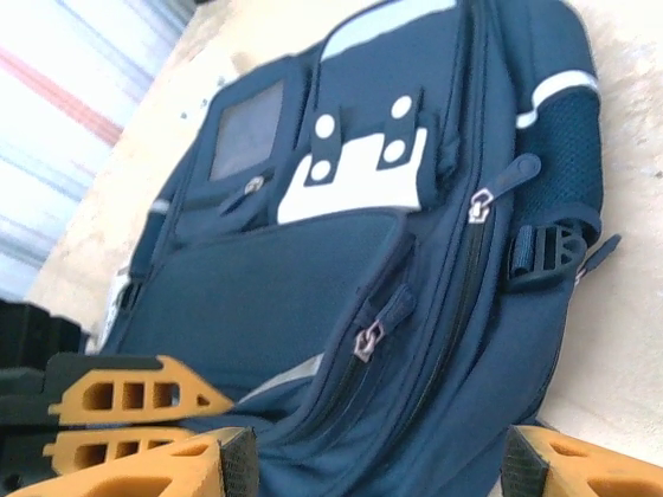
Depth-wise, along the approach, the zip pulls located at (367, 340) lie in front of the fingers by 9.4 cm.
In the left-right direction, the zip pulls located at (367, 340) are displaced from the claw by 0.5 cm left.
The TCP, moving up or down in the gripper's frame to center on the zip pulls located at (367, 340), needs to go 3.7 cm down.
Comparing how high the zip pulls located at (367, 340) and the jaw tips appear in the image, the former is higher.
